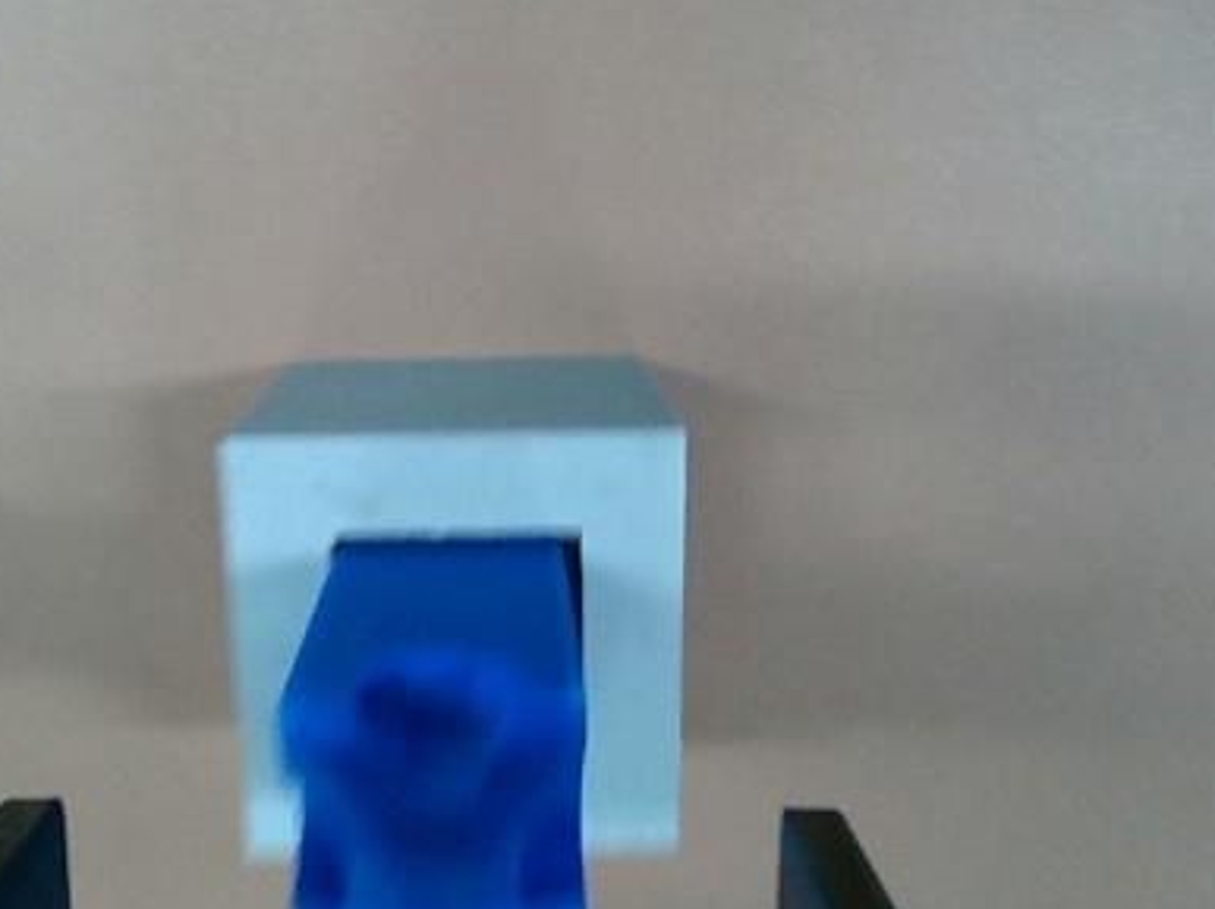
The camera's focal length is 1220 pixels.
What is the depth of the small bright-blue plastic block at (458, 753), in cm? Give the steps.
Physical span ≈ 4.5 cm
Opposite edges: (288, 758), (584, 750)
Apparent span = √((584 - 288)² + (758 - 750)²) = 296 px
Depth = focal length × physical span / apparent span = 1220 × 4.5 / 296 = 18.5 cm
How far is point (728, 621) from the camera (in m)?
0.326
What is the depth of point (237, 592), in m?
0.239
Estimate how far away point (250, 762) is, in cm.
24.9
